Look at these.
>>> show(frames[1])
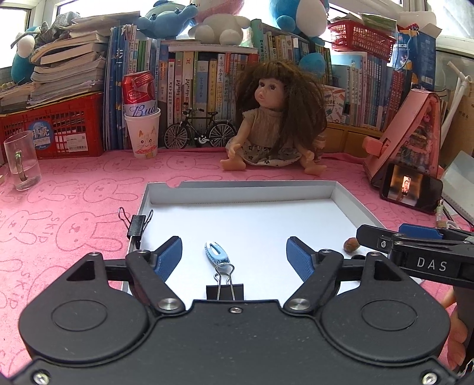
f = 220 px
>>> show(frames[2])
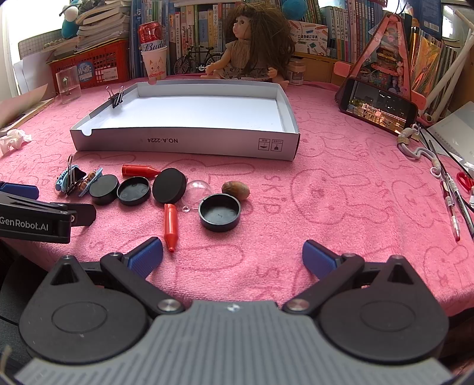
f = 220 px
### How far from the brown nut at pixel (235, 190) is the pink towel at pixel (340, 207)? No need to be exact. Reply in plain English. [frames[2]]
A straight line from the pink towel at pixel (340, 207) to the brown nut at pixel (235, 190) would be 10 centimetres long.

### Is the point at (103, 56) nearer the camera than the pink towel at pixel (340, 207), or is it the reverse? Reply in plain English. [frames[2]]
Between the point at (103, 56) and the pink towel at pixel (340, 207), the lens is nearest to the pink towel at pixel (340, 207).

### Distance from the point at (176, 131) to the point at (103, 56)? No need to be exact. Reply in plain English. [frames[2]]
The estimated distance from the point at (176, 131) to the point at (103, 56) is 60 centimetres.

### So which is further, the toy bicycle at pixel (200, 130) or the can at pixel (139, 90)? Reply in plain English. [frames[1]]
As for the toy bicycle at pixel (200, 130) and the can at pixel (139, 90), the farther away is the toy bicycle.

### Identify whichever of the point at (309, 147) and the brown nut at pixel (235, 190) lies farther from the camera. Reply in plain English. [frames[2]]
Of the pair the point at (309, 147) and the brown nut at pixel (235, 190), the one farther out is the point at (309, 147).

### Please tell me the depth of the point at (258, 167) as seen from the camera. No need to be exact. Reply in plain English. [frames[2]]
The estimated depth of the point at (258, 167) from the camera is 24 centimetres.

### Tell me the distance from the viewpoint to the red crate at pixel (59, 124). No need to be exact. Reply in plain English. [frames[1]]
The z-distance from the camera to the red crate at pixel (59, 124) is 39 centimetres.

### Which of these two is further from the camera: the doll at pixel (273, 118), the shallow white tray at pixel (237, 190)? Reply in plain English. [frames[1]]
Between the doll at pixel (273, 118) and the shallow white tray at pixel (237, 190), the more distant from the lens is the doll.

